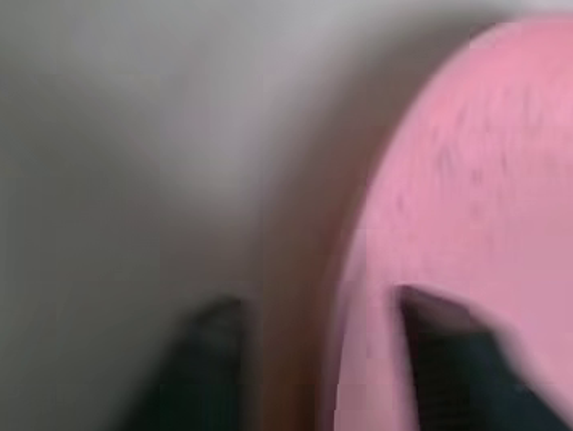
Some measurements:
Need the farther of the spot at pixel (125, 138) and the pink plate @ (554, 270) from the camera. the pink plate @ (554, 270)
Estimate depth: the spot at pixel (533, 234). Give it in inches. 6.1 in
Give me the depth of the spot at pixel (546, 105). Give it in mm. 159 mm
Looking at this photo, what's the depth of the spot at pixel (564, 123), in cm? 16.3 cm
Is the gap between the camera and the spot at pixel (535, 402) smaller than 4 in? yes
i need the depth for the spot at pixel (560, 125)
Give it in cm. 16.3 cm
